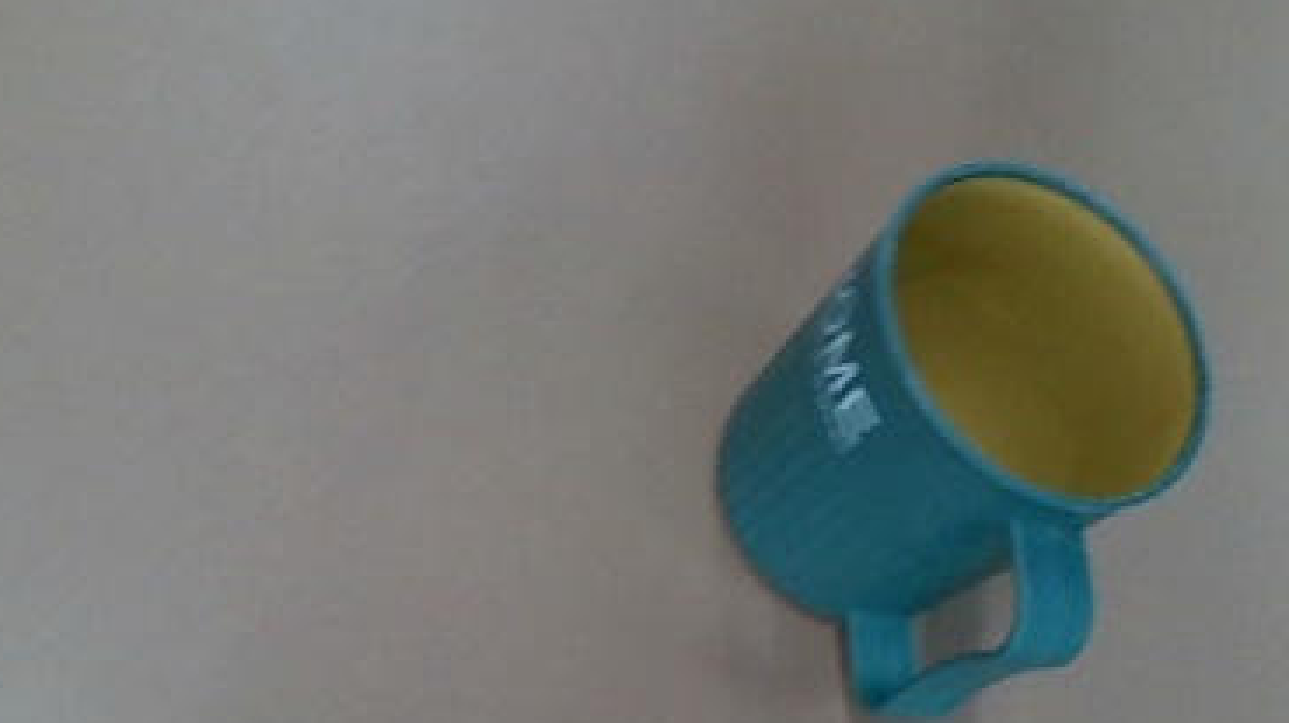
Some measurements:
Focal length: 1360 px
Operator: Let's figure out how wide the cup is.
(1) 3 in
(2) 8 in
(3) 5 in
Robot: 1
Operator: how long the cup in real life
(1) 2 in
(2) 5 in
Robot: 2
